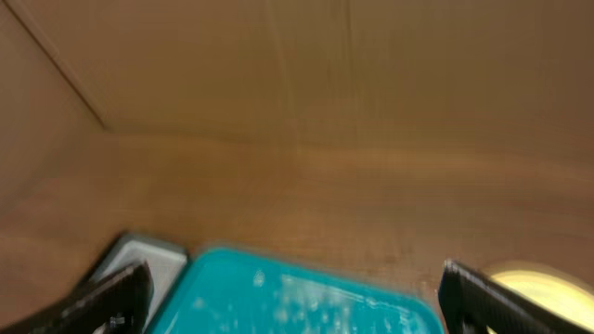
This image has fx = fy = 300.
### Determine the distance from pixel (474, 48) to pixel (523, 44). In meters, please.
0.064 m.

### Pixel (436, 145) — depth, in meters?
0.618 m.

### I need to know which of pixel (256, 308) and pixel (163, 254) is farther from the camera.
Pixel (163, 254).

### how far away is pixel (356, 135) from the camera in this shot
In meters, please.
0.666 m.

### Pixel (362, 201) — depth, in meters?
0.573 m.

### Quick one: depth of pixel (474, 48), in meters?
0.469 m.

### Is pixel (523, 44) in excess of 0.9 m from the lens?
No.

